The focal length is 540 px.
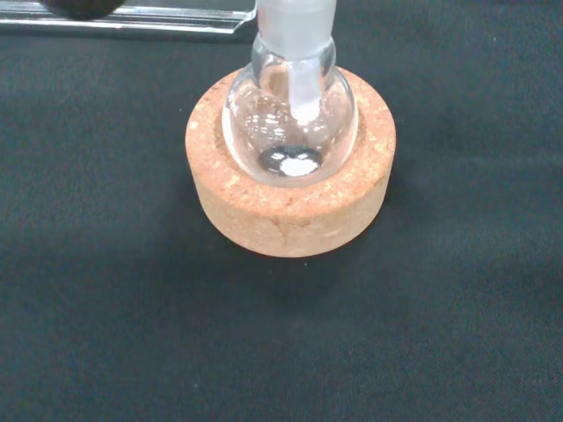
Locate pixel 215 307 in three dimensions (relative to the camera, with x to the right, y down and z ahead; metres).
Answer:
(-0.024, 0.034, 0.191)

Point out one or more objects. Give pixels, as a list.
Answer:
- clear round-bottom flask (290,124)

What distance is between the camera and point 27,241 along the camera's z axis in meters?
0.207

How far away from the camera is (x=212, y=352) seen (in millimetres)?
182

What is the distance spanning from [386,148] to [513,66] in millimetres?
108

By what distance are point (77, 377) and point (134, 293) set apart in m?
0.033

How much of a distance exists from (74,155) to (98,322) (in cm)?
8.0

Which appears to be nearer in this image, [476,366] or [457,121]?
[476,366]

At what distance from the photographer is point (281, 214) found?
17.9 cm

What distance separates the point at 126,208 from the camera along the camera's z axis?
216 millimetres

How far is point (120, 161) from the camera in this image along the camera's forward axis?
22.9 cm

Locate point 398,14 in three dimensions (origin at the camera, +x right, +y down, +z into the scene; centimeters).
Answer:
(6.0, -10.3, 28.1)

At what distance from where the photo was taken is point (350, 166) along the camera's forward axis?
188 millimetres

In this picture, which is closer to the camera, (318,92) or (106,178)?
(318,92)

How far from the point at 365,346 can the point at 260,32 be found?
0.355ft

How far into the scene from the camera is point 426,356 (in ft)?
0.593

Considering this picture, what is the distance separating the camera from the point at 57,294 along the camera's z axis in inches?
7.68

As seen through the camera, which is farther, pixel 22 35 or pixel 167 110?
pixel 22 35
